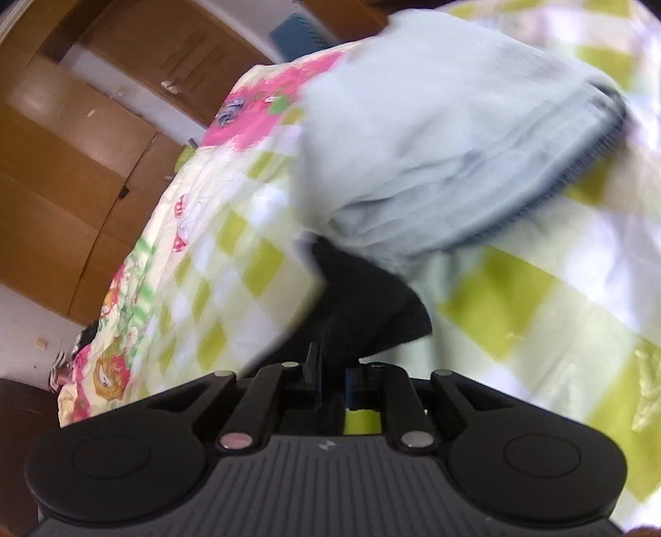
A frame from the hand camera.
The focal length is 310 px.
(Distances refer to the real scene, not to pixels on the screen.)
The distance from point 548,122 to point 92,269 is 2518 millimetres.
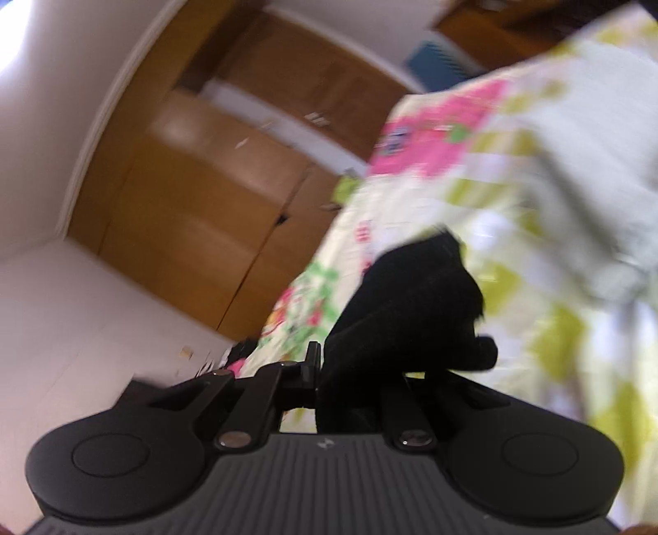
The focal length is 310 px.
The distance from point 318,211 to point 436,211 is 1797 millimetres.
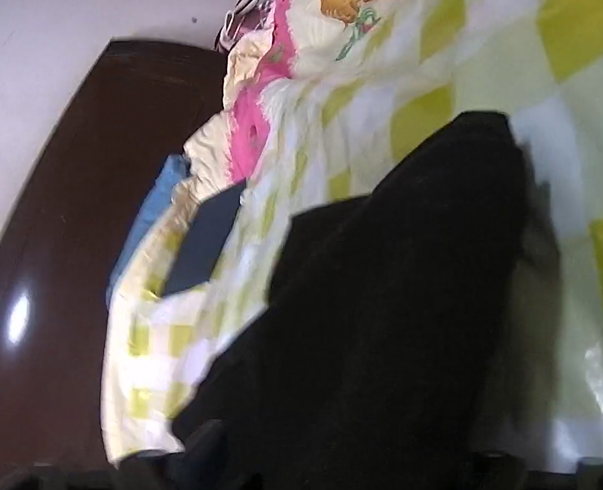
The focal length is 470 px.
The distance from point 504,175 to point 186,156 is 992 millimetres.
